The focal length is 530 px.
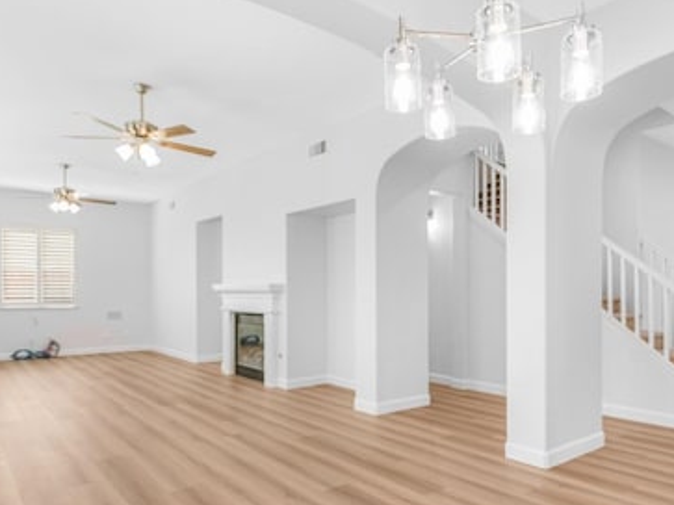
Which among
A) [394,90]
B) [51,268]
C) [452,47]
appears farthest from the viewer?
[51,268]

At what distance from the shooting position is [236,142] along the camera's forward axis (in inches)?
275

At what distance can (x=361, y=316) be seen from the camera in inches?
223

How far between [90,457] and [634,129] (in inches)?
240

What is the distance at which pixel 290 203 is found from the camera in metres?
6.84

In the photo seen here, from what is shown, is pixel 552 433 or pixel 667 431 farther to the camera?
pixel 667 431

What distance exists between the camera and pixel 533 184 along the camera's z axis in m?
3.69

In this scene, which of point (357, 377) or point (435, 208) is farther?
point (435, 208)

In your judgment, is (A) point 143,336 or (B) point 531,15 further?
(A) point 143,336

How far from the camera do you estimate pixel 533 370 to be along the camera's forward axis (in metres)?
3.67

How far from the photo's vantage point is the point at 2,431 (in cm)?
506

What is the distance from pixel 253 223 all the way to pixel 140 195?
13.9 ft

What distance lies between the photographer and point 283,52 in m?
4.30

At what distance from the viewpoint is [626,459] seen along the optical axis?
12.1ft

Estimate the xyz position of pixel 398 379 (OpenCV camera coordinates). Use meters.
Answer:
(0.67, 1.35, 5.58)

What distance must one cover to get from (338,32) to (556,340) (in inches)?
97.8

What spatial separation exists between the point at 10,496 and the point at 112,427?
1.62 m

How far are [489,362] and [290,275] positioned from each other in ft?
8.87

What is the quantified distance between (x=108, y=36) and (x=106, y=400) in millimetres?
4092

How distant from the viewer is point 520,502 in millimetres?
3023

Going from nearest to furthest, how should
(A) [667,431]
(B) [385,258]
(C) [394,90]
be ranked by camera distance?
(C) [394,90] → (A) [667,431] → (B) [385,258]

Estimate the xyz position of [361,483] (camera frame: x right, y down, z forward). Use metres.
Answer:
(0.17, 1.52, 3.44)

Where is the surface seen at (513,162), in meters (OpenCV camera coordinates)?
(1.31, -0.66, 3.84)
